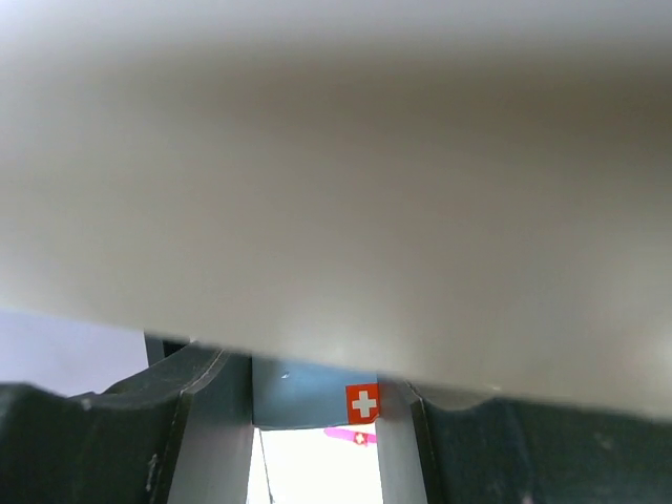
1. What's the range from the camera to the red-and-white cross at (362, 401)?
[A] 0.057 m
[B] 0.266 m
[C] 0.575 m
[D] 0.123 m
[D]
2. Work out how far the spot at pixel (154, 467) is from the camera's viewpoint.
[A] 0.124 m
[B] 0.060 m
[B]
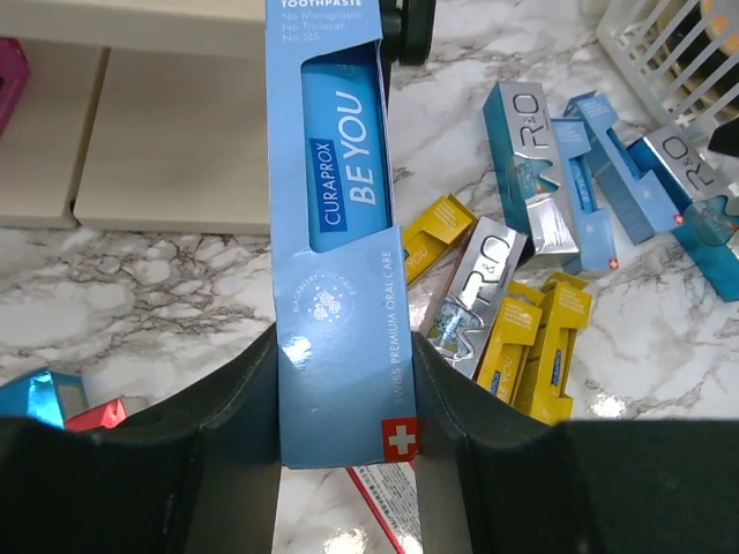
3. What's the range from the camera to the light blue toothpaste at (336, 208)?
[A] 0.081 m
[B] 0.372 m
[C] 0.135 m
[D] 0.224 m
[C]
4. Work out how far the spot at pixel (77, 230) is from the camera's viewpoint.
[A] 0.222 m
[B] 1.255 m
[C] 0.704 m
[D] 0.395 m
[D]
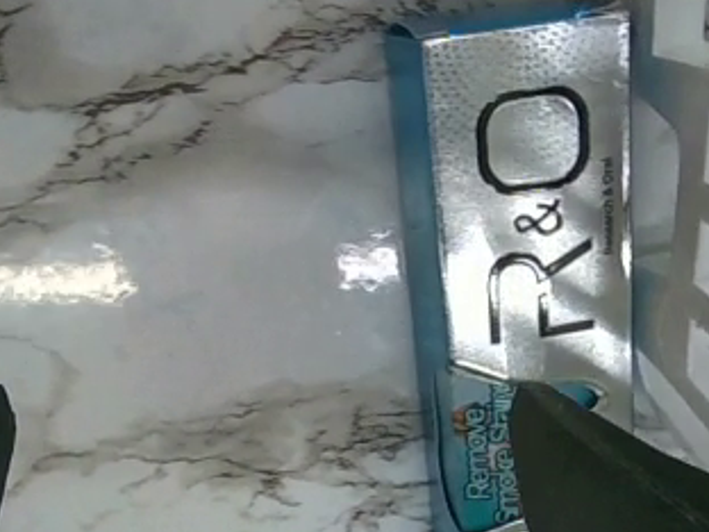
5. What's the range from the camera to the teal box at (514, 285)?
[A] 0.311 m
[B] 0.217 m
[C] 0.152 m
[B]
6. Work out how far the spot at pixel (512, 121) is from the camera's viewpoint.
[A] 0.964 m
[B] 0.094 m
[C] 0.444 m
[D] 0.205 m
[D]
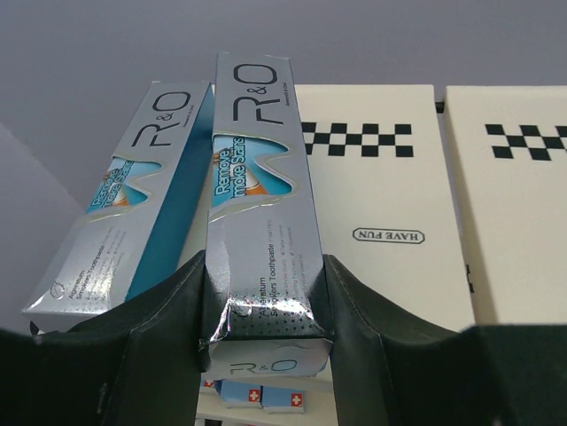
7. What's the range from the camera to the shelf at (381, 200)?
[A] 0.226 m
[B] 0.139 m
[C] 0.369 m
[D] 0.085 m
[A]
8. Work out how far the spot at pixel (390, 98) is from the camera's viewpoint.
[A] 0.287 m
[B] 0.150 m
[A]
